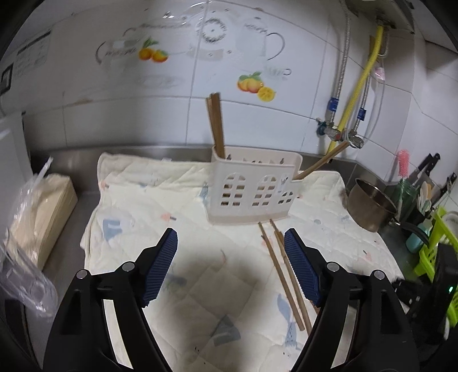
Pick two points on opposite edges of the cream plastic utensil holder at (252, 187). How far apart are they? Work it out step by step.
Actual size ≈ 15.4 cm
Edge pixels: (251, 223), (256, 148)
Apparent size = sqrt((256 - 251)^2 + (223 - 148)^2) = 75 px
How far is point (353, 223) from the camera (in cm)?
42.0
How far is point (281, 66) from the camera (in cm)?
34.5
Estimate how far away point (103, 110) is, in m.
0.292
